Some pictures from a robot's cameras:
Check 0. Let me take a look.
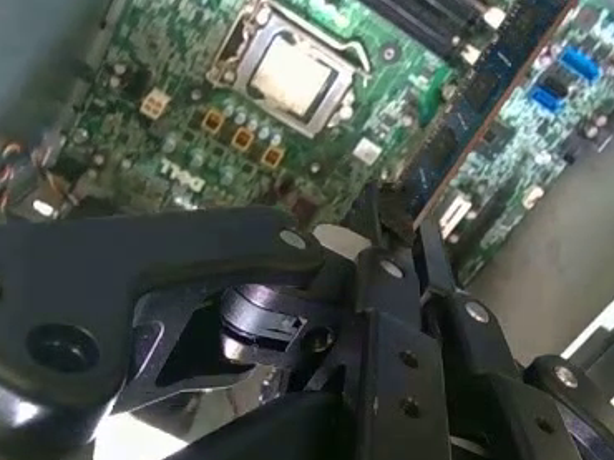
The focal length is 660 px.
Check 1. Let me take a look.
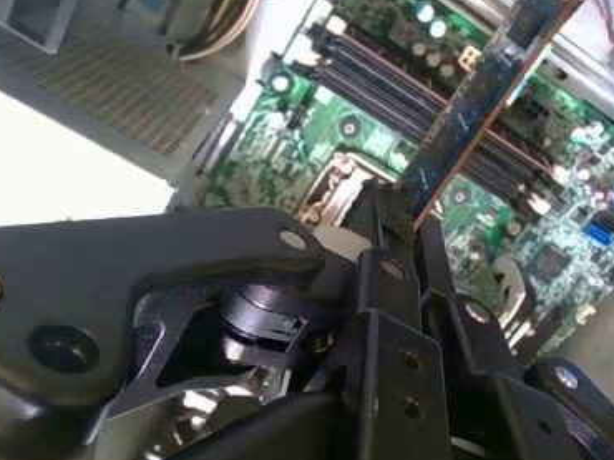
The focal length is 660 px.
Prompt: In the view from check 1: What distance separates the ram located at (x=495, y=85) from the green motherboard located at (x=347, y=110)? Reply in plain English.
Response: The estimated distance from the green motherboard located at (x=347, y=110) to the ram located at (x=495, y=85) is 220 millimetres.

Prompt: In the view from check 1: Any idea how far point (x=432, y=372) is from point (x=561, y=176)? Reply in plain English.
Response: The estimated distance from point (x=561, y=176) to point (x=432, y=372) is 281 millimetres.

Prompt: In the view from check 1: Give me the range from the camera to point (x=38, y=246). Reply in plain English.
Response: Point (x=38, y=246) appears at a camera distance of 82 millimetres.

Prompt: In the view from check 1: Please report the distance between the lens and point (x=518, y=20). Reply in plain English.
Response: Measured from the camera, point (x=518, y=20) is 144 millimetres away.

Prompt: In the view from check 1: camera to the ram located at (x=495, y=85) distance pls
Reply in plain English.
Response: The ram located at (x=495, y=85) appears at a camera distance of 143 millimetres.

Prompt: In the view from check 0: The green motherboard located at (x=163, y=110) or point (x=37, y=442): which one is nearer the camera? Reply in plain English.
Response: The green motherboard located at (x=163, y=110) and point (x=37, y=442) differ in depth, and the closer of them is point (x=37, y=442).

